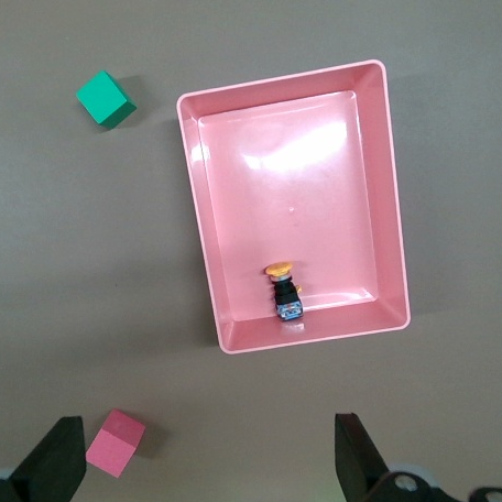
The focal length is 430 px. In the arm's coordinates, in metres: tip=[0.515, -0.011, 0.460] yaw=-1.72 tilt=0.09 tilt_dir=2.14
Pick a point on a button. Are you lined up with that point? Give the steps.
Button: at (285, 288)
Spot straight below the gripper: (248, 252)
Offset right in the image ≈ 0.053 m
Offset up in the image ≈ -0.050 m
Image right, in the arm's axes = (cos(yaw), sin(yaw)) = (cos(-1.72), sin(-1.72)) = (-0.149, -0.989)
Image up, in the arm's axes = (-sin(yaw), cos(yaw)) = (0.989, -0.149)
Move = offset right × image right + offset up × image up = 0.053 × (-0.149, -0.989) + (-0.050) × (0.989, -0.149) = (-0.057, -0.045) m
Goal = tip + move = (0.515, -0.011) + (-0.057, -0.045) = (0.458, -0.056) m
Distance to move = √((-0.057)² + (-0.045)²) = 0.073 m
Lined up (within 0.02 m)? 0.073 ≥ 0.02, so no
